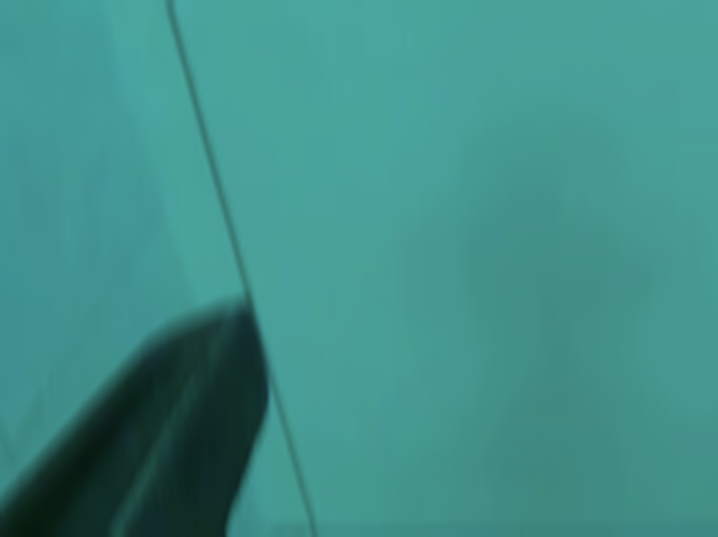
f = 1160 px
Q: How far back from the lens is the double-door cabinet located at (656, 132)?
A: 623 mm
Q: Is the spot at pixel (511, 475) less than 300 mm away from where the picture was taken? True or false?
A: false
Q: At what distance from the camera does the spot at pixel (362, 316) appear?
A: 728 mm
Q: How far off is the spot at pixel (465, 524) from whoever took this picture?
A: 820 mm
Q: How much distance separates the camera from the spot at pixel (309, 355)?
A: 754 mm
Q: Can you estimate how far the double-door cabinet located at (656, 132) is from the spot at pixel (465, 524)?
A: 336 mm
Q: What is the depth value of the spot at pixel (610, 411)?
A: 742 mm
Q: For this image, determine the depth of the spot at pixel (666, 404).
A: 731 mm
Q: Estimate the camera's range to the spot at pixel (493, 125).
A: 641 mm
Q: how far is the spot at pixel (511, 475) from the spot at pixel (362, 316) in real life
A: 161 mm
